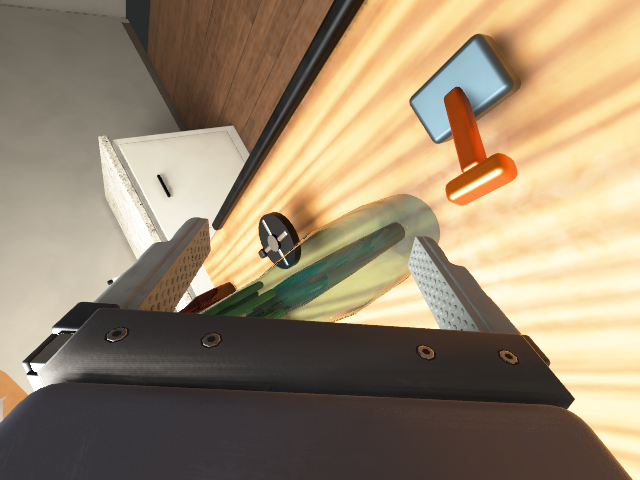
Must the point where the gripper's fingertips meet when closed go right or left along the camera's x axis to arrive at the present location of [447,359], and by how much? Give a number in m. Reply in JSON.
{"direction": "right", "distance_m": 0.034}

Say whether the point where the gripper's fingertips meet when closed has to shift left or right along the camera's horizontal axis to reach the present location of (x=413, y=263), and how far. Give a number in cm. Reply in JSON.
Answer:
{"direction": "right", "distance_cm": 5.5}

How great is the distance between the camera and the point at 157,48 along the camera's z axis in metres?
2.823

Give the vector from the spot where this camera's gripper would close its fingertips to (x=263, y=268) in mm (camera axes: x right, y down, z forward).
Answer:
(-161, 82, 703)

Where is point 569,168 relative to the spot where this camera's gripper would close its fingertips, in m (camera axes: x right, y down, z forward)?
(0.259, -0.075, 0.139)

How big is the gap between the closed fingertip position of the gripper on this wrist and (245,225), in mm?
723

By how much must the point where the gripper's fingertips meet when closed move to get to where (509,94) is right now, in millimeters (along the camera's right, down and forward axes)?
(195, -148, 135)

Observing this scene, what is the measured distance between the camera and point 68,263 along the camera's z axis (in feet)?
6.802

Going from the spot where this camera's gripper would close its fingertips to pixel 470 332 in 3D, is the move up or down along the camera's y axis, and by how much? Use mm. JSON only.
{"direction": "down", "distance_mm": 23}

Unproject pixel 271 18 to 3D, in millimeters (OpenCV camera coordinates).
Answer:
(-276, -1259, 1687)

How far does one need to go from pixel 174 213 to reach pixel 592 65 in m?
1.937

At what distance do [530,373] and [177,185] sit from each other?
6.925 feet

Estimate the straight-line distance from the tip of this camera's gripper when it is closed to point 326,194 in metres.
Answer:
0.416

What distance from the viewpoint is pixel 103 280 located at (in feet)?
7.022

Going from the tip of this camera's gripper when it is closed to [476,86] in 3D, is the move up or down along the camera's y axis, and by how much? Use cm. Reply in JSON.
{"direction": "up", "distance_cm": 15.8}

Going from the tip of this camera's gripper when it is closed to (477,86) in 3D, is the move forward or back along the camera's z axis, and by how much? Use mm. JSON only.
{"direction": "forward", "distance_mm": 137}

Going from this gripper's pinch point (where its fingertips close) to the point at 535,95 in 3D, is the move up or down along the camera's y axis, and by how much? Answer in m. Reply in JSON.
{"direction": "up", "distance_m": 0.149}

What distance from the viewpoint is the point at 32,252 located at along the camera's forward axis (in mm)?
1996

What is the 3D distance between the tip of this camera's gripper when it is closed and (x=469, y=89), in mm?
265

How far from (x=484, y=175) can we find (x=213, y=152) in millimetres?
2165
